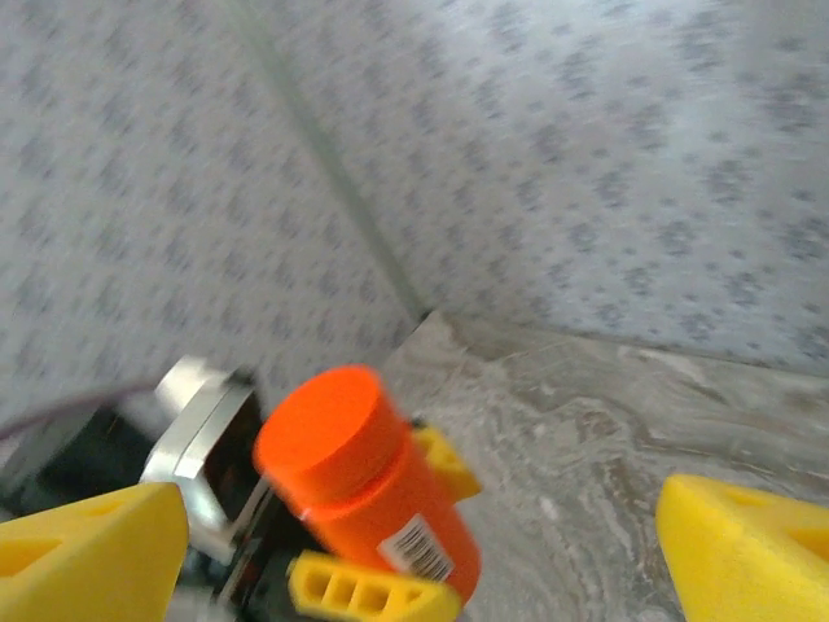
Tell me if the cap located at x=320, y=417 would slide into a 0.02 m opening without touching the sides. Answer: nope
